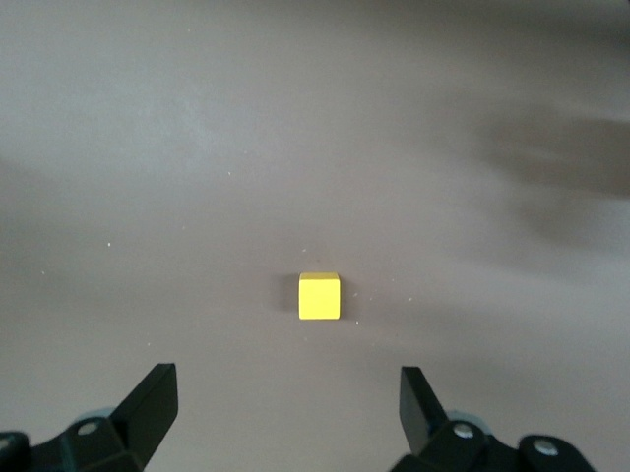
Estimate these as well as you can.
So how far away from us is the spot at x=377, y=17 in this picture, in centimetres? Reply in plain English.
The spot at x=377, y=17 is at a depth of 47.4 cm.
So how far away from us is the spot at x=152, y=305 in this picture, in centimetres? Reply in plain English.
The spot at x=152, y=305 is at a depth of 51.8 cm.
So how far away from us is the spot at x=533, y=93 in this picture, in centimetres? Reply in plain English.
The spot at x=533, y=93 is at a depth of 47.7 cm.
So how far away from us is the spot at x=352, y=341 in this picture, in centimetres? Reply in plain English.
The spot at x=352, y=341 is at a depth of 51.5 cm.
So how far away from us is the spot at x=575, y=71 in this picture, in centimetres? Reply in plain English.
The spot at x=575, y=71 is at a depth of 47.3 cm.
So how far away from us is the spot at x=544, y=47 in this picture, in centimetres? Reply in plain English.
The spot at x=544, y=47 is at a depth of 47.2 cm.
